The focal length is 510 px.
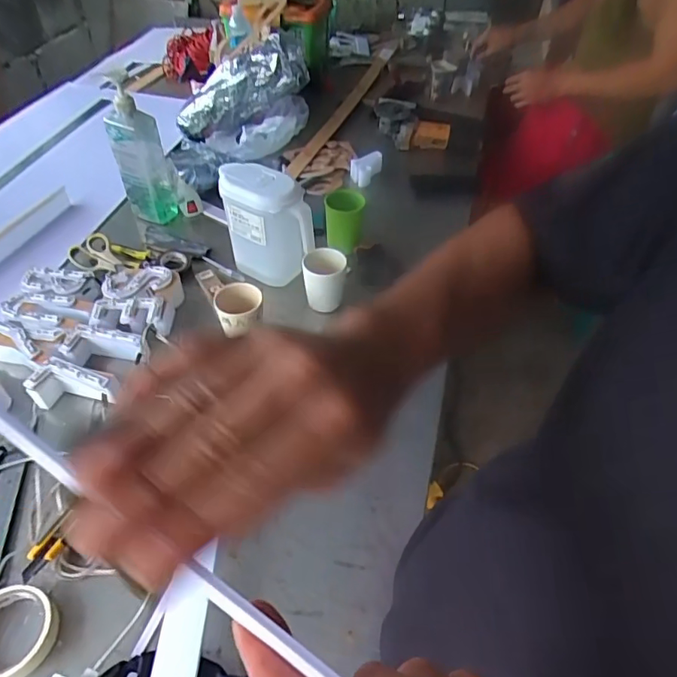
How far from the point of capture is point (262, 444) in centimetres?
18.4

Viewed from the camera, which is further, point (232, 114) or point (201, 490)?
point (232, 114)

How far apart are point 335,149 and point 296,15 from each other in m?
0.691

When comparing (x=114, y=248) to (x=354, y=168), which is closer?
(x=114, y=248)

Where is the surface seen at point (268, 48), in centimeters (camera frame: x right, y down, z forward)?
(-17.9, -74.5, 131.9)

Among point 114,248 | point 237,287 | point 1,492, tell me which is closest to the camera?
point 1,492

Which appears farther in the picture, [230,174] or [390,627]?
[230,174]

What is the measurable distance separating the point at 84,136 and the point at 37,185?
0.161m

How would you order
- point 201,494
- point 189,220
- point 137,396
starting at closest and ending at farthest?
point 201,494 < point 137,396 < point 189,220

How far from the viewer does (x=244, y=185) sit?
2.752 ft

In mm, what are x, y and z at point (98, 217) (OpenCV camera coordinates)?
(-528, -267, 1131)

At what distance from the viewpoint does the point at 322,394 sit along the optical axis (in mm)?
198

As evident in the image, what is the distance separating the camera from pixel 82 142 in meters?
1.024

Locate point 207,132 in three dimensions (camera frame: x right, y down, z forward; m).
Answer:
(-0.368, -0.580, 1.449)

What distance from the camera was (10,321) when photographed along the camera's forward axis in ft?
2.729

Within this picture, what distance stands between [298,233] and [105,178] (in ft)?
1.661

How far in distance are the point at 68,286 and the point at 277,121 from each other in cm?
66.5

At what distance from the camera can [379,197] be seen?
117.0 centimetres

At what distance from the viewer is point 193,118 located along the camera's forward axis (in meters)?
1.419

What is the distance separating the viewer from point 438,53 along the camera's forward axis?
5.220ft

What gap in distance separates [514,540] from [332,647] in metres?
0.346

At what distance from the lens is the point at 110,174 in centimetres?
107.4

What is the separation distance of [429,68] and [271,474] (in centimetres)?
161.9
